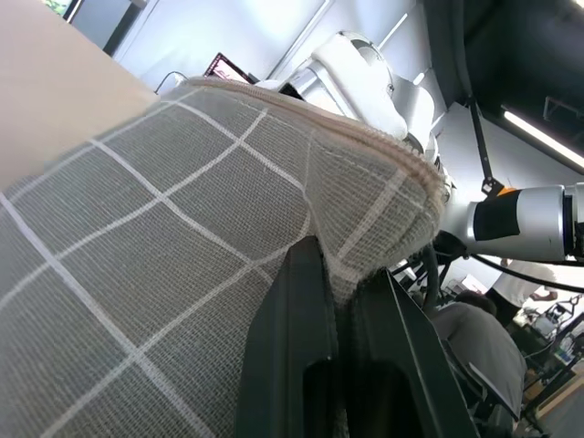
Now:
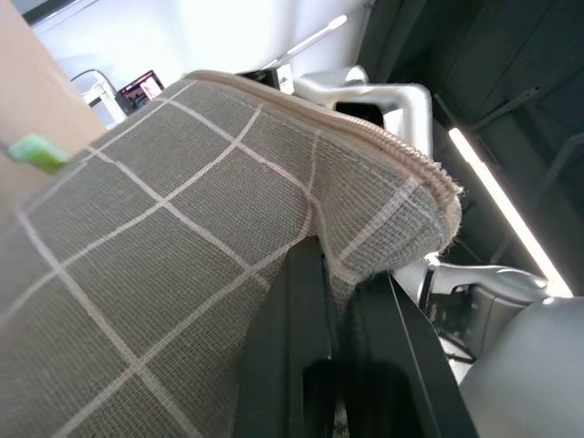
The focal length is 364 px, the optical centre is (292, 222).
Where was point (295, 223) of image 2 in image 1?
moved
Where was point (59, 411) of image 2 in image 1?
moved
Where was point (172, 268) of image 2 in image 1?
moved
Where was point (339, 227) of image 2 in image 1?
moved
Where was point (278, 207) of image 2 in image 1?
moved
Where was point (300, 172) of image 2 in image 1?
moved
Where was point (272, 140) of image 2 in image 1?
moved
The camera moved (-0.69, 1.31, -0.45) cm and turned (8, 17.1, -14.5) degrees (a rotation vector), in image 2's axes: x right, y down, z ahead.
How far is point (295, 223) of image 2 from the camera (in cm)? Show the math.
Same point in image 1: it moved, so can't triangulate
Depth ≈ 10.3 cm
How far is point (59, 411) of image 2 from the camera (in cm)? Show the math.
Same point in image 1: it moved, so can't triangulate
Depth ≈ 8.3 cm
